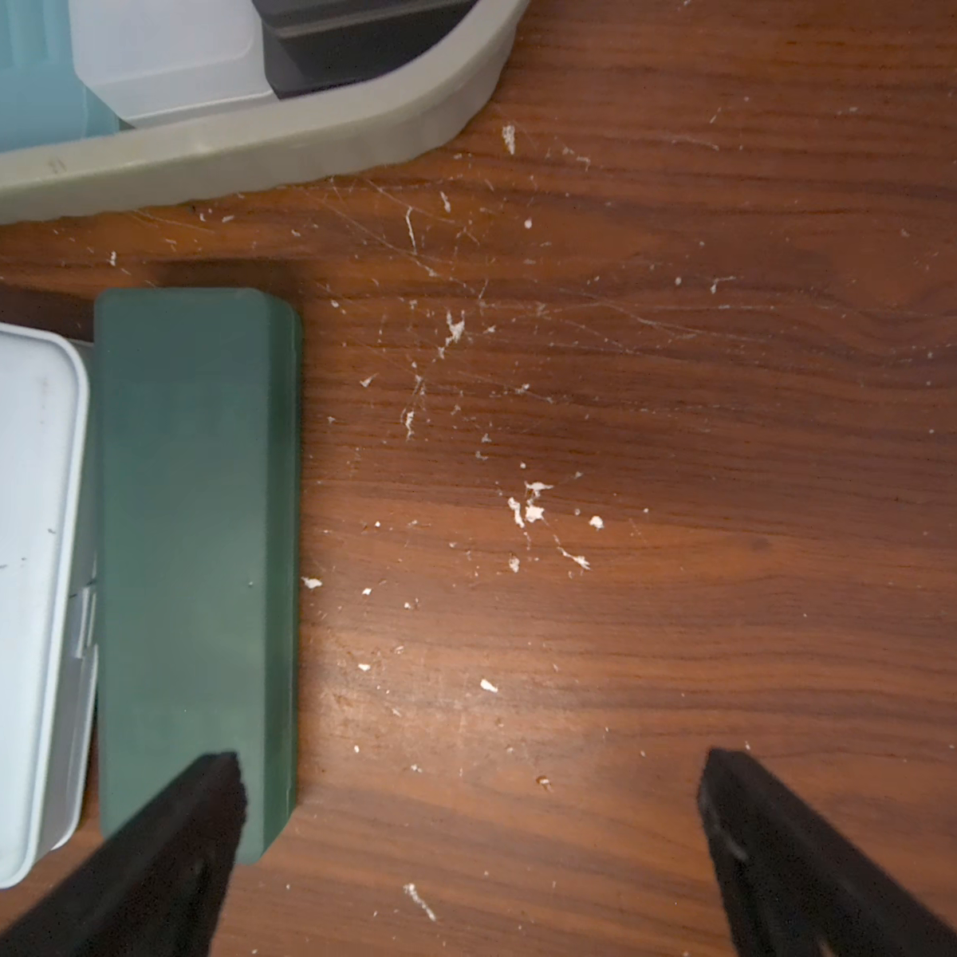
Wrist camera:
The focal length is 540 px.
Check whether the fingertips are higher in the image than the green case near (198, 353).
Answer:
No.
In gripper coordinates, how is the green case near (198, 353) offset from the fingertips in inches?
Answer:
3.5 inches to the left, 1.6 inches up and 5.1 inches forward to reach the green case near (198, 353).
